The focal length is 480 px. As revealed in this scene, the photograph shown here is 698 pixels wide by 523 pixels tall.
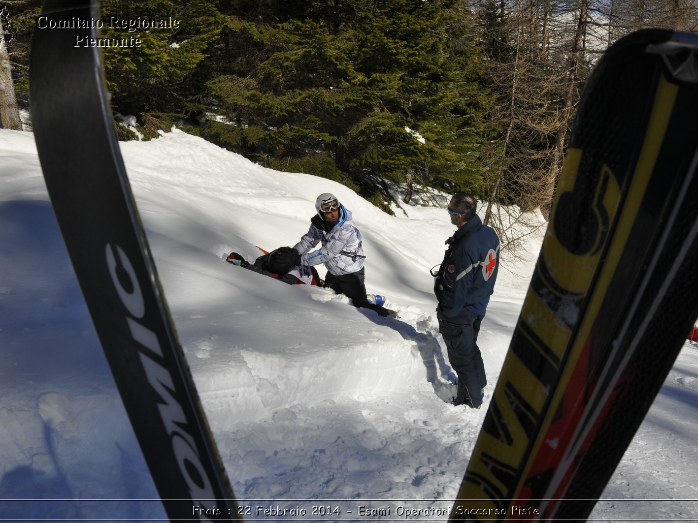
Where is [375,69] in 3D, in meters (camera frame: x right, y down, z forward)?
(0.90, -6.44, 15.98)

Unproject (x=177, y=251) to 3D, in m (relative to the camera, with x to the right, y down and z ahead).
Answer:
(-1.82, -0.11, 5.16)

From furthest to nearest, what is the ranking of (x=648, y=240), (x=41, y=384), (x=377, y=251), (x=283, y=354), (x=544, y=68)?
(x=544, y=68)
(x=377, y=251)
(x=283, y=354)
(x=41, y=384)
(x=648, y=240)

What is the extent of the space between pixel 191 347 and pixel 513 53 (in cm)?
1754

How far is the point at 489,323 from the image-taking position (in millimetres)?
6371

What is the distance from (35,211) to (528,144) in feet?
47.0

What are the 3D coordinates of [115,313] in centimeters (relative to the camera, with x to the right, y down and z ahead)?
(-70, 15, 145)

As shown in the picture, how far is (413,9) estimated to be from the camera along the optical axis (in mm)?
15222

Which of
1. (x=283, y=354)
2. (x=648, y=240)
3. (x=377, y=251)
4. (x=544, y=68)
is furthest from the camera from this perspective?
(x=544, y=68)

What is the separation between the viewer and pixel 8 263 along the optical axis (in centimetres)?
393

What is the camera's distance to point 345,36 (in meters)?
15.3

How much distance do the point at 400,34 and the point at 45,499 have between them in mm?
15688

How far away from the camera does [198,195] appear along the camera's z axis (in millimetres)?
8827

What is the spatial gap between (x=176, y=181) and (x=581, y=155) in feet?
29.8

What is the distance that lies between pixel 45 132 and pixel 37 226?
13.5 ft

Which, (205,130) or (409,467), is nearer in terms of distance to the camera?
(409,467)

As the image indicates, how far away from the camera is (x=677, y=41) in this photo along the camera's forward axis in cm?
110

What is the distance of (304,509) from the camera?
248cm

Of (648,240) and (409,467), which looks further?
(409,467)

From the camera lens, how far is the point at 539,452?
5.23ft

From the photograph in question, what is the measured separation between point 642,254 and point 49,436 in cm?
264

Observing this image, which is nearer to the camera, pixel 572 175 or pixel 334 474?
pixel 572 175

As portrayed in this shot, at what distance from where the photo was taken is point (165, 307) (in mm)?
1385
